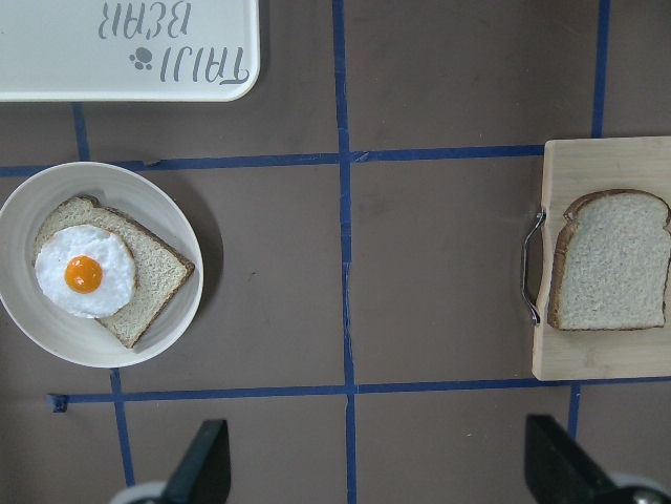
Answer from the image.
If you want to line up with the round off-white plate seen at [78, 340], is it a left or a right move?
left
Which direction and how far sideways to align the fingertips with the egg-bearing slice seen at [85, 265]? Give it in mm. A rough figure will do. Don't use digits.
two hundred forty-seven millimetres to the left
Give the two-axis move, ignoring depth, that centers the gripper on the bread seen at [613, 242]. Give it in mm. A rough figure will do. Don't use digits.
two hundred forty-four millimetres to the right, thirty-four millimetres up
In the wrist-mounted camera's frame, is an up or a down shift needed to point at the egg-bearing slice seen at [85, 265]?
up
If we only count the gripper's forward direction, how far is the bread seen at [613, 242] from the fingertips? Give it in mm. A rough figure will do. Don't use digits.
three hundred millimetres
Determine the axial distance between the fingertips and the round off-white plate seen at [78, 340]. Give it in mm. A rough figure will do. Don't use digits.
three hundred seventeen millimetres
